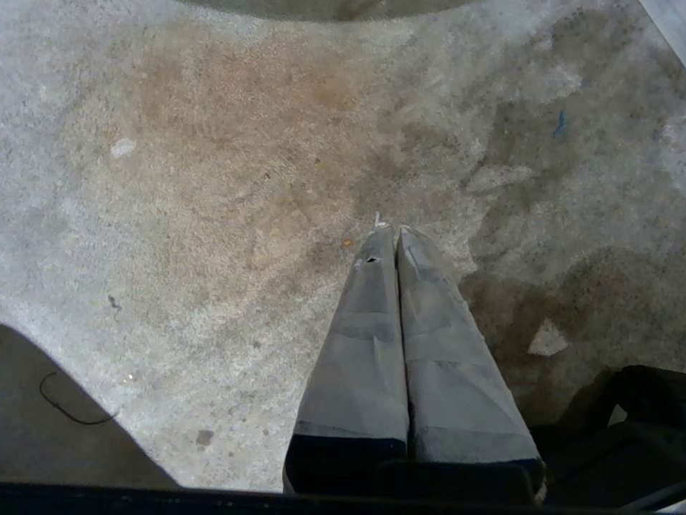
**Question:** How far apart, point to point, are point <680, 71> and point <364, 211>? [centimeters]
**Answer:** 34.9 centimeters

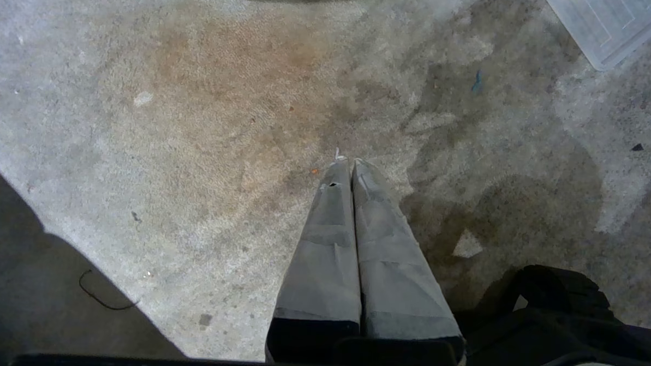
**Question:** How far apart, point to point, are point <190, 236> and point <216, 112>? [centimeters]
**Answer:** 18.8 centimeters

